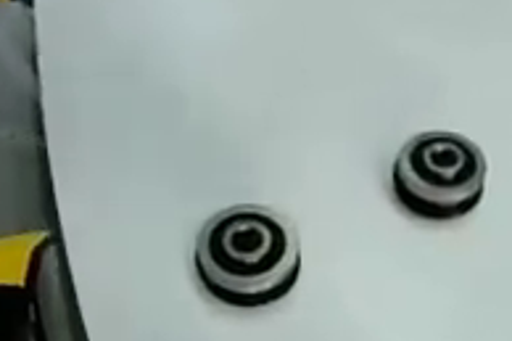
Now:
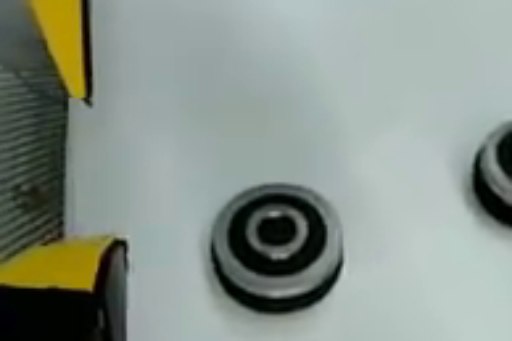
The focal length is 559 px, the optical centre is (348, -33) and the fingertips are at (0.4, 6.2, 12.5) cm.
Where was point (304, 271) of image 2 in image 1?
[272, 269]
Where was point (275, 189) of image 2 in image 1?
[241, 208]
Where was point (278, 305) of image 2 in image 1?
[255, 299]
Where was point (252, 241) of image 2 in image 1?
[228, 251]
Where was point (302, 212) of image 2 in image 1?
[264, 224]
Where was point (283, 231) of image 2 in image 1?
[252, 240]
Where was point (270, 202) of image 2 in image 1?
[238, 219]
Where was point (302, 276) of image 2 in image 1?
[270, 273]
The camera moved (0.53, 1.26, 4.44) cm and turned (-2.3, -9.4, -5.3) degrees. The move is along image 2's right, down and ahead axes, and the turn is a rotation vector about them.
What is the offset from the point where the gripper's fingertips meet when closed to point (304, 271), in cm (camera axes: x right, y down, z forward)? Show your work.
Same point in image 1: (272, 269)
Lens distortion: too large to triangulate
Estimated depth: about 15.1 cm
Right of the camera: about -1.3 cm
Down from the camera: about 9.1 cm
From the fingertips = (right, down, depth) - fingertips = (-1.3, 9.1, 15.1) - (0.4, 6.2, 12.5) = (-1.7, 2.9, 2.6) cm
Between the fingers? no
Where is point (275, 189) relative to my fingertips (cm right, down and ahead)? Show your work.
Same point in image 1: (241, 208)
Lens distortion: too large to triangulate
Estimated depth: about 17.8 cm
Right of the camera: about -2.5 cm
Down from the camera: about 7.5 cm
From the fingertips = (right, down, depth) - fingertips = (-2.5, 7.5, 17.8) - (0.4, 6.2, 12.5) = (-2.9, 1.3, 5.3) cm
Between the fingers? no
